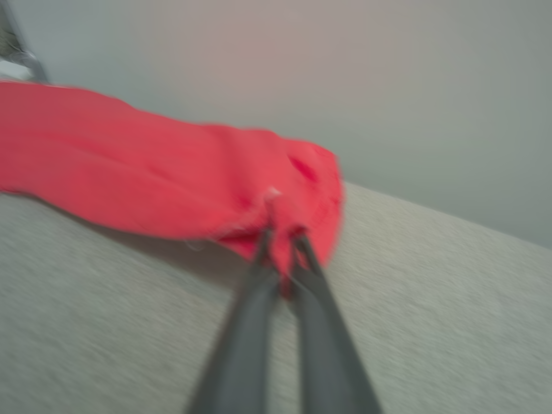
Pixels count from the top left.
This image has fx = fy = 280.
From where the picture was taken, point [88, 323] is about 14 centimetres away.
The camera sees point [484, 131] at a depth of 34 centimetres.
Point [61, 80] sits 62 centimetres from the camera.
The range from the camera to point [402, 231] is 23 centimetres.
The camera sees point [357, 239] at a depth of 21 centimetres.
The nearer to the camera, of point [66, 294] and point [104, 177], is point [66, 294].
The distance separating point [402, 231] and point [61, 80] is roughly 77 centimetres.
